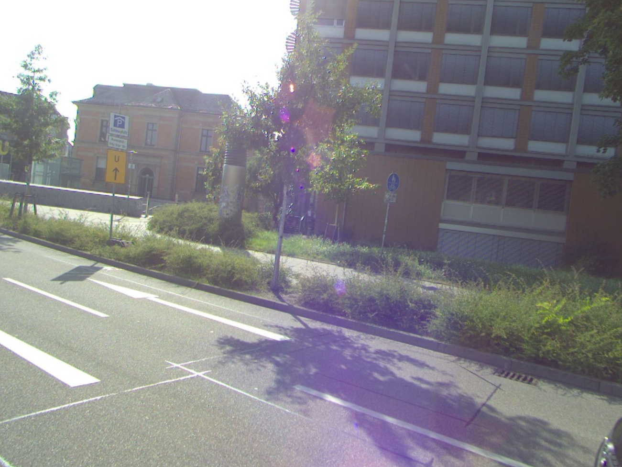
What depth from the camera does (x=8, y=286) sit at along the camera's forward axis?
24.4 feet

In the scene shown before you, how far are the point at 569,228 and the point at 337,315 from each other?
1846cm

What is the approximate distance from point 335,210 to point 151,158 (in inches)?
1305

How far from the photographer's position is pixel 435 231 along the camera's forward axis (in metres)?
23.7

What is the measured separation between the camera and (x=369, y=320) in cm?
788

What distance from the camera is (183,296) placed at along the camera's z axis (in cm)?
849

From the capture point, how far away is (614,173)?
47.4 feet

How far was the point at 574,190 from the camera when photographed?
73.0 ft

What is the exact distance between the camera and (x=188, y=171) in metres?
51.6

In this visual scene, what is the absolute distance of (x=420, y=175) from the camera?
78.2ft

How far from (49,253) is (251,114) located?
6.96 meters

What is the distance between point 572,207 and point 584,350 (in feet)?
61.3

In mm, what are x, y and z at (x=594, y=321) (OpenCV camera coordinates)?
(3938, 1181, 6580)

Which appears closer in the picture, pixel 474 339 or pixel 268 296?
pixel 474 339

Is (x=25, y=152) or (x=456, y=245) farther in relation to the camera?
(x=456, y=245)

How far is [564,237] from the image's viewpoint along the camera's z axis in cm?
2254

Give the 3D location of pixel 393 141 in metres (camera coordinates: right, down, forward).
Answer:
(6.24, -6.69, 35.86)

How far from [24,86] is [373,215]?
15949 mm

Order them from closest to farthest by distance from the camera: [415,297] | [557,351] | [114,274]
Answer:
[557,351], [415,297], [114,274]

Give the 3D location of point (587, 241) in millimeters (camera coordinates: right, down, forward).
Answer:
(12402, 343, 21224)

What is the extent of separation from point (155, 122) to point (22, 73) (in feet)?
120

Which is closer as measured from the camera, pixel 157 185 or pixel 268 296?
pixel 268 296

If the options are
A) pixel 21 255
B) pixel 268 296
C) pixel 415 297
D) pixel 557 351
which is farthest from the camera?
pixel 21 255
